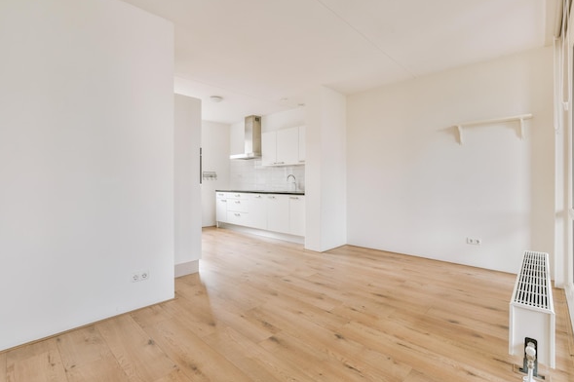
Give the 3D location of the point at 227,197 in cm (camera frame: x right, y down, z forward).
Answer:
(-139, 15, 628)

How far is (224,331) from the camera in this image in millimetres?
2014

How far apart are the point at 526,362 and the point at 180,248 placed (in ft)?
10.1

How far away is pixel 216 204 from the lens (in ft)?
21.6

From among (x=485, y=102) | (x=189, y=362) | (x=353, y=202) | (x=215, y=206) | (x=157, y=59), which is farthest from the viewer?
(x=215, y=206)

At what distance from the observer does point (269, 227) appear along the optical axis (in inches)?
208

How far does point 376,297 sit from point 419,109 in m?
2.77

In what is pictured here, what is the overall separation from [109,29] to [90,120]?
757mm

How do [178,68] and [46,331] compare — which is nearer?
[46,331]

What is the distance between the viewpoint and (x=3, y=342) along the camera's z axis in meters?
1.74

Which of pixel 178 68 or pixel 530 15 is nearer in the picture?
pixel 530 15

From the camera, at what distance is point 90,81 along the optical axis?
6.77 ft

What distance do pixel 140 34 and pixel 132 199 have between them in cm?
142

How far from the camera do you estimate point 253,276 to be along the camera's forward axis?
3217 millimetres

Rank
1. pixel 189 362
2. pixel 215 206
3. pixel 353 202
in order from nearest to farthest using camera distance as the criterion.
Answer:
pixel 189 362 → pixel 353 202 → pixel 215 206

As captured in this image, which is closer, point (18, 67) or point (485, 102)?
point (18, 67)

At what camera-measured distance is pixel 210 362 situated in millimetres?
1660

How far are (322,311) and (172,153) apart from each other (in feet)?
6.46

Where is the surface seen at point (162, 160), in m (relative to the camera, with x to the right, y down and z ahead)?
(-1.15, -0.28, 2.48)

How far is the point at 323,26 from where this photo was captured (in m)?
2.63

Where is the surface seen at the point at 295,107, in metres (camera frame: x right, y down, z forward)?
(0.17, -1.71, 5.61)

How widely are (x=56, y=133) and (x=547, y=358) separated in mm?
3353

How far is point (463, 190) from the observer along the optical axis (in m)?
3.61
